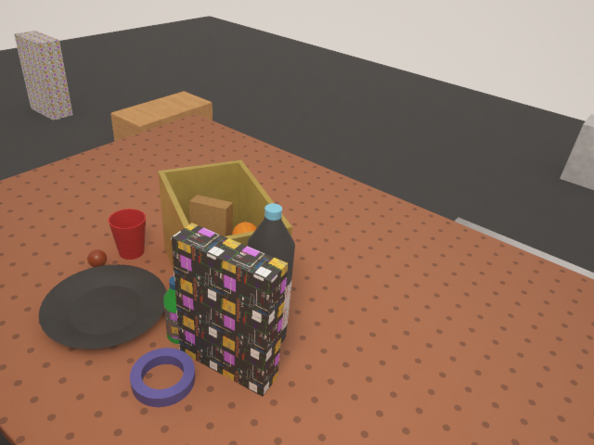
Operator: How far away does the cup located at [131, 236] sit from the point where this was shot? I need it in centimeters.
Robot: It's about 115.6 cm away.
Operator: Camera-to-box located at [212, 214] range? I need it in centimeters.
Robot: The camera is 111.5 cm from the box located at [212, 214].
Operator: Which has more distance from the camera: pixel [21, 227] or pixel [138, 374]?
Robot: It would be pixel [21, 227].
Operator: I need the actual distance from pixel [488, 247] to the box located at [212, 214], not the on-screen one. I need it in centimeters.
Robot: Somewhere around 76.7 cm.
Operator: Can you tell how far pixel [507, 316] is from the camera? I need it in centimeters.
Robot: Roughly 114.4 cm.
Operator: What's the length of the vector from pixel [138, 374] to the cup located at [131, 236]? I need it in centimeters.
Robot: My estimate is 36.5 cm.
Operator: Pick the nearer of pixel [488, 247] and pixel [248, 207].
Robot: Pixel [248, 207] is in front.
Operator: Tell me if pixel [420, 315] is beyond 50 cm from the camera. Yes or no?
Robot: Yes
